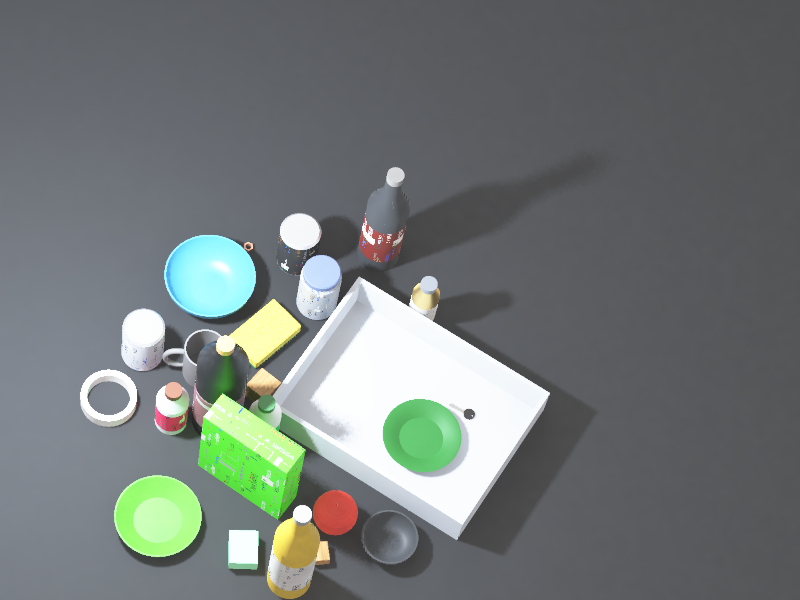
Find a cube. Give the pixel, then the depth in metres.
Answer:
(261, 385), 4.760 metres

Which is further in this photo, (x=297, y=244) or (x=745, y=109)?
(x=745, y=109)

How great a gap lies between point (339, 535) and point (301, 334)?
0.388 metres

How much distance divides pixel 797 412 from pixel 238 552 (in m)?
1.055

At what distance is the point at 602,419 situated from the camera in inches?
191.07

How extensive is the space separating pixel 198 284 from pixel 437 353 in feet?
1.467

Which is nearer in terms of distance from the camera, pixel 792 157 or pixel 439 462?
pixel 439 462

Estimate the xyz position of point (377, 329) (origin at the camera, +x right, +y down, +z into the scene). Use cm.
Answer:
(-4.0, 5.3, 487.9)

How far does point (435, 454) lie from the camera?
4780 millimetres

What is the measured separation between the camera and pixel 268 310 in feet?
15.890

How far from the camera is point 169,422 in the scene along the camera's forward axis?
469.9 cm

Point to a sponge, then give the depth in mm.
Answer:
[266,333], 4823 mm

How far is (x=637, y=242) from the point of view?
501.9 centimetres

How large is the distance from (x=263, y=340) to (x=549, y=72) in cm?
80.6

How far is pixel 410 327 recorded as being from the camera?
4865 mm

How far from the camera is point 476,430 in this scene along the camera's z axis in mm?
4813

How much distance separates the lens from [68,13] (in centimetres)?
509.9

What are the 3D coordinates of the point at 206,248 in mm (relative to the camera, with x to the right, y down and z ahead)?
(-349, -93, 4885)
